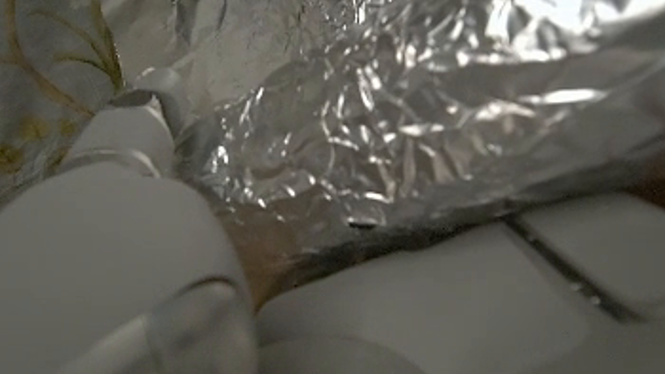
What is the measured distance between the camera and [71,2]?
1.513ft

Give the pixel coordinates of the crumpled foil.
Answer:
(487, 8)

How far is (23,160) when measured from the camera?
0.404 metres

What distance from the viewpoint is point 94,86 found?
46.5 centimetres

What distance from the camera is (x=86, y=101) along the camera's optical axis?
45.6cm

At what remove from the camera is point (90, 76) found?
0.463 meters

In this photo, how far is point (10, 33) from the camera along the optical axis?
0.408 m

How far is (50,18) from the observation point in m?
0.440

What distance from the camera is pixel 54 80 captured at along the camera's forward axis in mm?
433

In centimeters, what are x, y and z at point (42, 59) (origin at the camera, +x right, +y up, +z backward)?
(-30.3, 12.3, -42.8)
